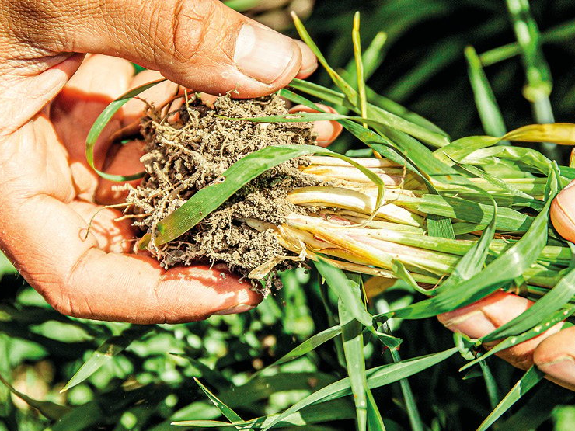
Q: Please estimate how far the point at x=388, y=22 lies from the green grass blade at x=233, y=185. I need it in centimetres.
A: roughly 11.8 cm
Q: By how much does the camera's distance to the point at x=125, y=262 exceed its distance to the green grass blade at x=233, y=185 (centimetres)?
A: 3.7 cm behind.
Q: How do the point at x=388, y=22 and the point at x=229, y=139 compare, which is closer to the camera?
A: It looks like the point at x=229, y=139 is nearer.
Q: So how far away from us is the point at x=262, y=211 in this picture (centimetres)?
A: It's 24.9 cm away.
